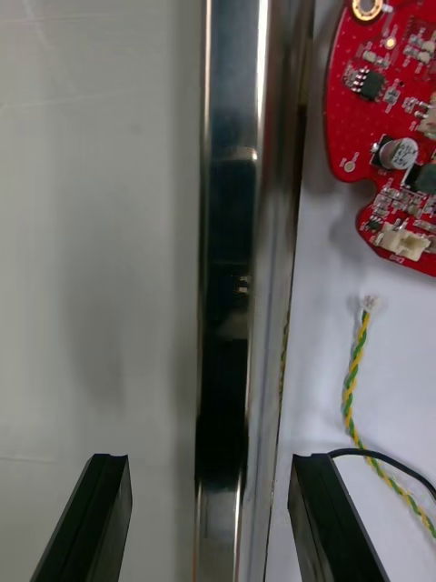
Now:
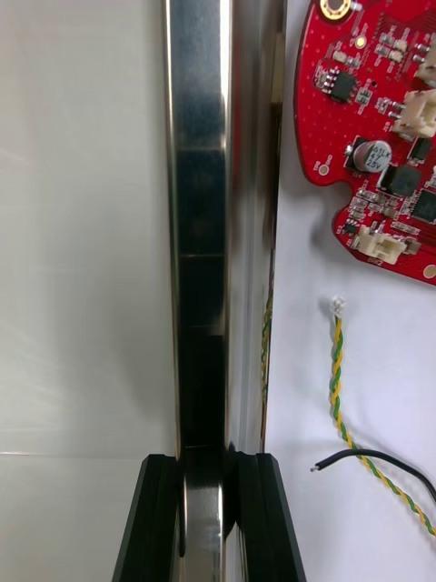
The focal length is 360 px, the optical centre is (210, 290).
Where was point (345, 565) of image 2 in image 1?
out of view
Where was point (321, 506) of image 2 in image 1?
out of view
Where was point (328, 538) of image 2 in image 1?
out of view
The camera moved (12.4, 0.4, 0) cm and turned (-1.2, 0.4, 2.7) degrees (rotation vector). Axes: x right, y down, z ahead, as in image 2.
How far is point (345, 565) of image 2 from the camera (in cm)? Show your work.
Same point in image 1: out of view, so can't triangulate
Estimated depth ≈ 25.4 cm
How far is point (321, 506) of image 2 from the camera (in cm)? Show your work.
Same point in image 1: out of view, so can't triangulate
Estimated depth ≈ 24.0 cm
